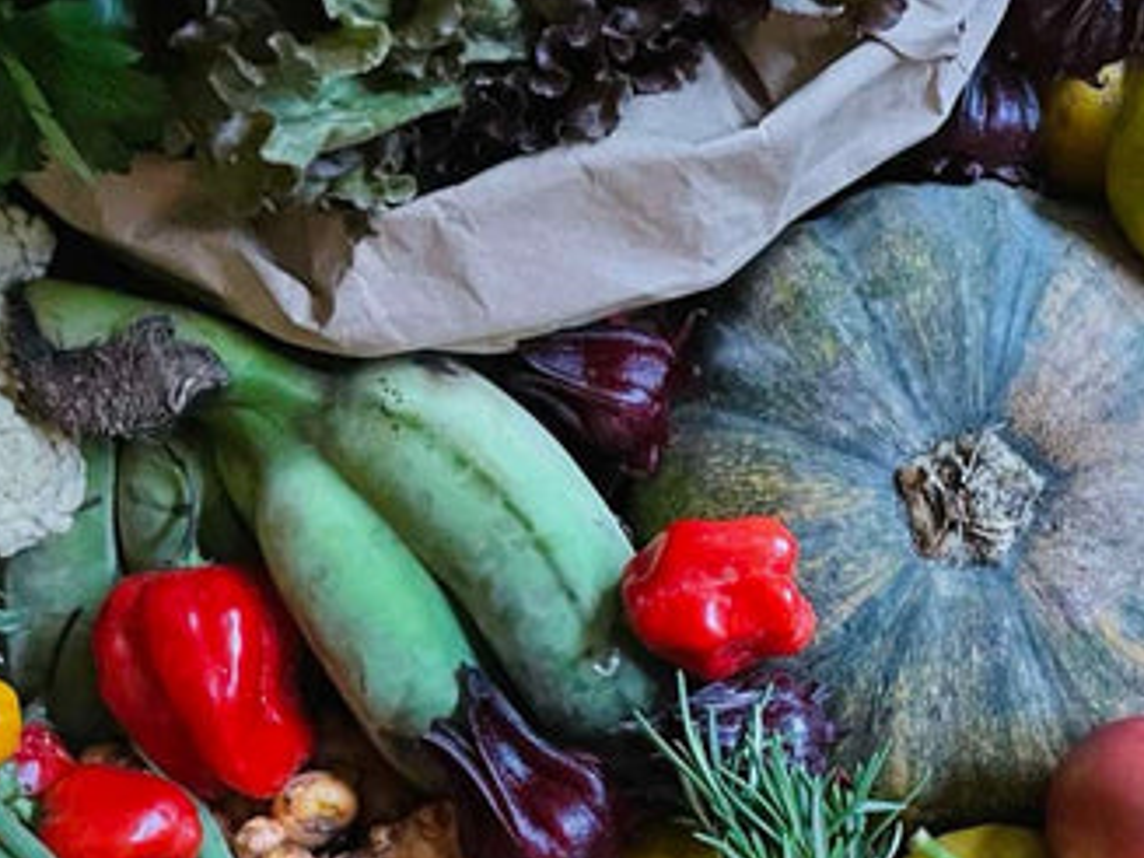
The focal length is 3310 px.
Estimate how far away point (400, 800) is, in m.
0.974
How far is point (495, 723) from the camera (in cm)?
93.8
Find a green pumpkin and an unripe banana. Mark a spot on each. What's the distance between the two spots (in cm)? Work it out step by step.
Green pumpkin: at (977, 474), depth: about 97.3 cm
Unripe banana: at (498, 530), depth: about 94.1 cm
Difference in the image plane: about 13.8 cm
Depth difference = 97.3 - 94.1 = 3.2 cm
Total distance = sqrt(difference in the image plane^2 + depth difference^2) = sqrt(13.8^2 + 3.2^2) = 14.2 cm
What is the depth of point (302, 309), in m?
0.922
